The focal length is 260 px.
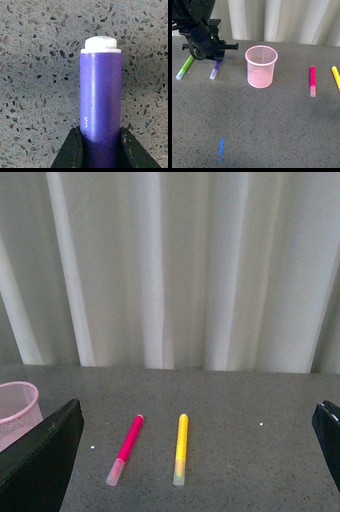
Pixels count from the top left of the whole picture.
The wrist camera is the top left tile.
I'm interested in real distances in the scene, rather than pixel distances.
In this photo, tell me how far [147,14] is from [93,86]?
4.1cm

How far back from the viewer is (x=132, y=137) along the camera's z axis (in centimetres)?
9.5

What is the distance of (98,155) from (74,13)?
0.056m

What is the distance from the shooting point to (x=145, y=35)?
10.7cm

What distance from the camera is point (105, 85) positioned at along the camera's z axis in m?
0.089

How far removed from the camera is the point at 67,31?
0.343 feet

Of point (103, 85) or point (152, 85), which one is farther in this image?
point (152, 85)

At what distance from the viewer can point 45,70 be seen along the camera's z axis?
105 mm

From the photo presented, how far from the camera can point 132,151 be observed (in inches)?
3.34

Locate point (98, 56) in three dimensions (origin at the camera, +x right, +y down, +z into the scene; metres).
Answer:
(0.005, -0.009, 0.088)

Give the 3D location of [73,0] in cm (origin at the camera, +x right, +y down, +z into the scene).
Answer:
(-0.4, -3.4, 10.4)

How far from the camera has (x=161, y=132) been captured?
0.111m

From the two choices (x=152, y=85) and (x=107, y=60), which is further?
(x=152, y=85)

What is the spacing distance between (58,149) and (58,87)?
26 mm

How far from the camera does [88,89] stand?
0.090 metres

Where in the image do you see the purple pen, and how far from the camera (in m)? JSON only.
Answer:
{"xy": [100, 118], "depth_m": 0.089}
